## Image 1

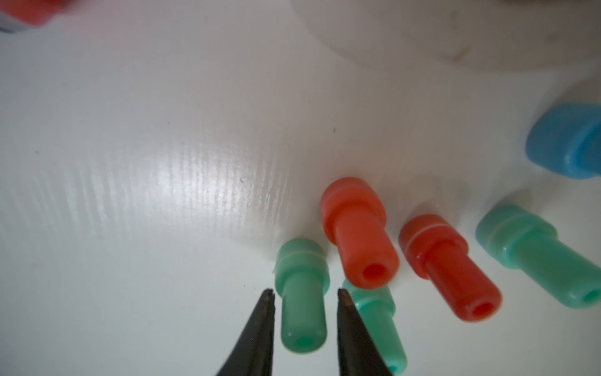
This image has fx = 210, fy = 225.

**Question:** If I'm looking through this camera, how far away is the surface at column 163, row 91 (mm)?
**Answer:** 74mm.

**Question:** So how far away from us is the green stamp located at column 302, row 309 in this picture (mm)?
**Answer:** 83mm.

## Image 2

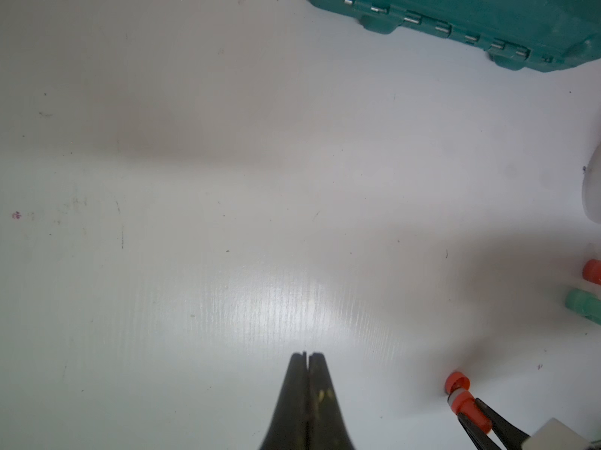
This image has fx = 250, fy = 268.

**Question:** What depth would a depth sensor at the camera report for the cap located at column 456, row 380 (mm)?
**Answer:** 272mm.

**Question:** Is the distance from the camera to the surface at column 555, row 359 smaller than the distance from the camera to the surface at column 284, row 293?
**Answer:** No.

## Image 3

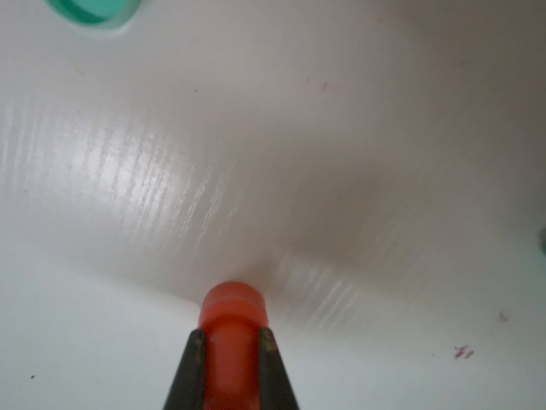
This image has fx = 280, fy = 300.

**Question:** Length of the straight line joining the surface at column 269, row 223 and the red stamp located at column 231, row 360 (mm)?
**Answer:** 41mm.

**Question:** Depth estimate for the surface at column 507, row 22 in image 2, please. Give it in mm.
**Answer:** 161mm.

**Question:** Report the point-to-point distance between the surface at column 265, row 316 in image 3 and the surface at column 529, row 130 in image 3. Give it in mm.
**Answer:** 100mm.

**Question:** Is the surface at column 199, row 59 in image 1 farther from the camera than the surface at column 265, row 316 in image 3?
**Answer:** No.

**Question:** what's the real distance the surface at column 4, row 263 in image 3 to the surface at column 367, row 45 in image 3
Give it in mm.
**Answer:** 137mm.

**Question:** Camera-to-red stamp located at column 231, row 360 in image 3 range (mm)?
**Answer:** 76mm.

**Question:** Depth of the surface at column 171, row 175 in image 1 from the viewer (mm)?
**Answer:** 87mm.

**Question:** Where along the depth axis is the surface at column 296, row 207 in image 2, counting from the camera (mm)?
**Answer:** 199mm.

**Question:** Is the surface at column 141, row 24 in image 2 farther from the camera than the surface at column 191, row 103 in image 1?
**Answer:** Yes.

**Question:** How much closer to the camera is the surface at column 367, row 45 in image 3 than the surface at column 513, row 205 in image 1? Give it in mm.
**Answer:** 25mm.

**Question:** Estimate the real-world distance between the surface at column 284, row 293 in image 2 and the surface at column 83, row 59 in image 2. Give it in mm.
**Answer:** 196mm.

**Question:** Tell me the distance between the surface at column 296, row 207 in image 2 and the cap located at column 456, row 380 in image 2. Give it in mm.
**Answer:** 258mm.

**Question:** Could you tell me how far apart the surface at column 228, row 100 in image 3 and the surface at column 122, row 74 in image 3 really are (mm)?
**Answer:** 31mm.

